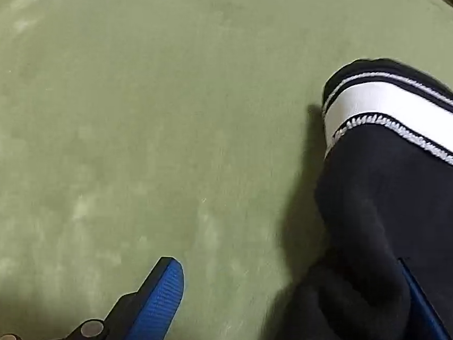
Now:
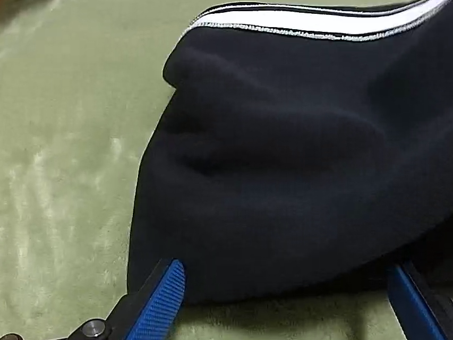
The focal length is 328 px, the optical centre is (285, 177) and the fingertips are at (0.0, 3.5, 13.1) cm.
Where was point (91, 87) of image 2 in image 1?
[168, 89]
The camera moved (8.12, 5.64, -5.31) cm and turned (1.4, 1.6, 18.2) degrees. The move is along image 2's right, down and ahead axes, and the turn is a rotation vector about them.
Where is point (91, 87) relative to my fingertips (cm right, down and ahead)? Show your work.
Same point in image 1: (168, 89)
Lens distortion: too large to triangulate
Estimated depth ≈ 22.4 cm
Right of the camera ≈ -15.7 cm
Down from the camera ≈ -7.3 cm
Offset = (right, down, depth) - fingertips = (-15.7, -7.3, 22.4) - (0.0, 3.5, 13.1) = (-15.7, -10.8, 9.3) cm
Between the fingers? no
